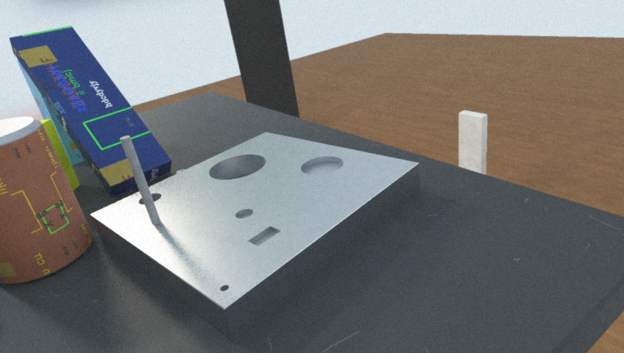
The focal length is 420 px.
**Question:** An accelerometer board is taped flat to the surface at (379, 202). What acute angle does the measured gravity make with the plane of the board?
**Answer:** 0 degrees

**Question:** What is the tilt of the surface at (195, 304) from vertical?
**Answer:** 0 degrees

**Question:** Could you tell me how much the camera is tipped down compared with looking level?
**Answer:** 26 degrees

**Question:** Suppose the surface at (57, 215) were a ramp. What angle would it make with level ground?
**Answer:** 90 degrees

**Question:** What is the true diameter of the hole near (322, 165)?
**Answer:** 4 centimetres

